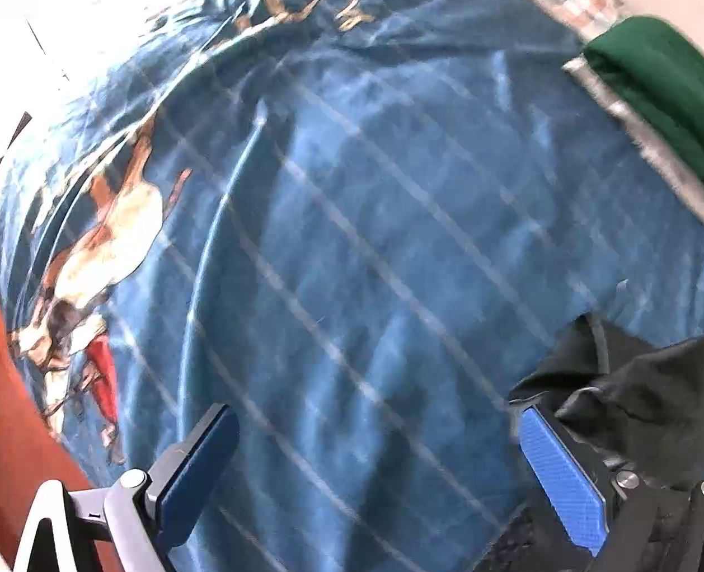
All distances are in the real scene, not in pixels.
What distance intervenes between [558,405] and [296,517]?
0.567ft

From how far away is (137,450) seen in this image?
0.627 ft

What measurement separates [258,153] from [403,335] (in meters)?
0.188

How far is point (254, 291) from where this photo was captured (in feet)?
0.757

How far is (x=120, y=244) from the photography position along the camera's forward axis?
0.239m

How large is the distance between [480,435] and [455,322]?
3.28 inches

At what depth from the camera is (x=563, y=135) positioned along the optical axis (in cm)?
30.0

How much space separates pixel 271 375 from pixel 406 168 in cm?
19.0

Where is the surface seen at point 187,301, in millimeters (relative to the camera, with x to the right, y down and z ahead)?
(-117, 10, 224)

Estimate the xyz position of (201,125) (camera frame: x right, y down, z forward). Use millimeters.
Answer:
(-144, -152, 277)

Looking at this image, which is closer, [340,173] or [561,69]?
[340,173]

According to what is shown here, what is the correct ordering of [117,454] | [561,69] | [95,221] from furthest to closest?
[561,69], [95,221], [117,454]

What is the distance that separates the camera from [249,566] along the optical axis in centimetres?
16.7

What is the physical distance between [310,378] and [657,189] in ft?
1.548

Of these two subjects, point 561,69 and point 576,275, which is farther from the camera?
point 561,69

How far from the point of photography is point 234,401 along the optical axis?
207mm

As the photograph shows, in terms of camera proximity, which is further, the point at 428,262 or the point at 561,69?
the point at 561,69

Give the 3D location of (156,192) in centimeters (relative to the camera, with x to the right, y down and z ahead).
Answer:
(-16.9, -8.2, 25.4)

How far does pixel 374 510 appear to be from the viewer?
19.0cm

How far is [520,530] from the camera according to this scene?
177 millimetres

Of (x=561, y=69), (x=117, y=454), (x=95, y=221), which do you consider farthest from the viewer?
(x=561, y=69)

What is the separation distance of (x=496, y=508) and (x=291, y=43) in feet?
1.603

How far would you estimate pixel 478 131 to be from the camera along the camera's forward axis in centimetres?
28.9
